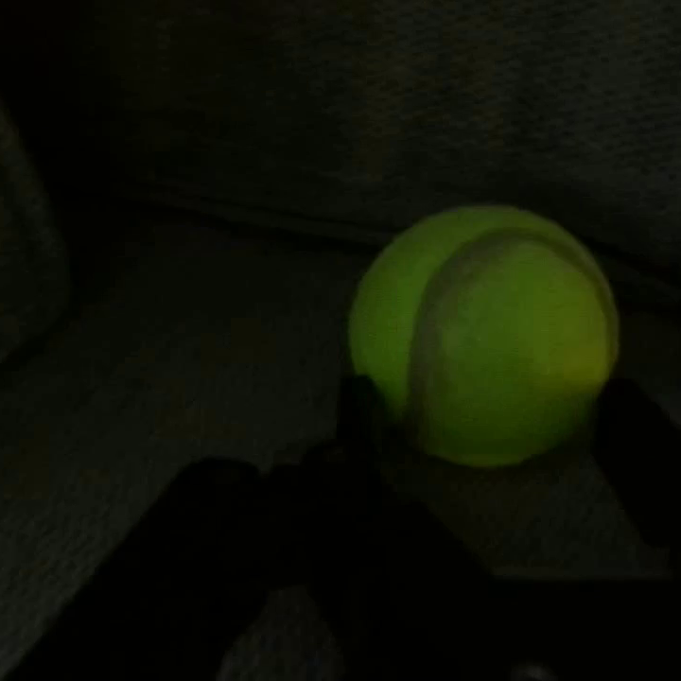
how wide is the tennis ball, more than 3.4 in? no
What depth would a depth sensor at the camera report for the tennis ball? 5.7 in
